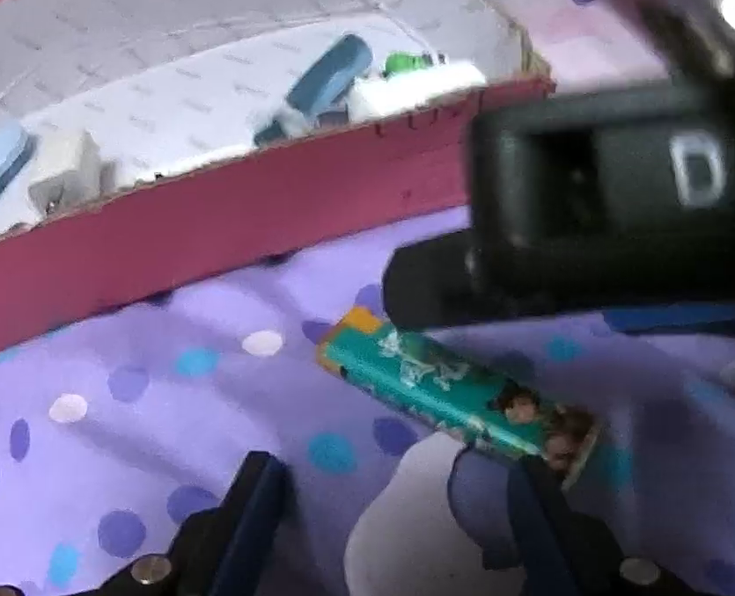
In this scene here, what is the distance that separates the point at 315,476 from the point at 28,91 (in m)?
0.26

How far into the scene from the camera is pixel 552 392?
5.43 inches

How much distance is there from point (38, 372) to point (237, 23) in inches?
8.31

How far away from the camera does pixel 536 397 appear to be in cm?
13.1

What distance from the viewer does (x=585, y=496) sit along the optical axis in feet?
0.38

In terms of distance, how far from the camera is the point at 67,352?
0.16 metres

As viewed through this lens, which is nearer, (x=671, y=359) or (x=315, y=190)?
(x=671, y=359)

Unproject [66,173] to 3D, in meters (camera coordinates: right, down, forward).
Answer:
(-0.114, -0.048, 0.180)

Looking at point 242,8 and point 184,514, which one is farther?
point 242,8

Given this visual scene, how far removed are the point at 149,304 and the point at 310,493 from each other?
88 mm

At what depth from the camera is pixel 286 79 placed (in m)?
0.25

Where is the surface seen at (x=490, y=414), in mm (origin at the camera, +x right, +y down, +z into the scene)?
(30, 29, 130)

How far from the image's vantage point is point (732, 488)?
0.356 ft

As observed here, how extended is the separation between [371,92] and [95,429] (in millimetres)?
135

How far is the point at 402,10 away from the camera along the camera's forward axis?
267 mm

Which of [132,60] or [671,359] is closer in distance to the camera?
[671,359]

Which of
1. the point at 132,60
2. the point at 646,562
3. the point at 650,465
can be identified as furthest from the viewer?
the point at 132,60

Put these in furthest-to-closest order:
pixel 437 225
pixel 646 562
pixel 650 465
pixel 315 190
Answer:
pixel 437 225 → pixel 315 190 → pixel 650 465 → pixel 646 562

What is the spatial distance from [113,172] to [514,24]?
175 millimetres

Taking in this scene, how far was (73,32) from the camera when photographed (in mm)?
231

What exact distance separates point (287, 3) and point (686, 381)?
0.27 m

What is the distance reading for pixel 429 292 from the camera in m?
0.11

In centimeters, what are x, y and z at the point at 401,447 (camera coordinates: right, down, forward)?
(0.9, 3.9, 13.6)
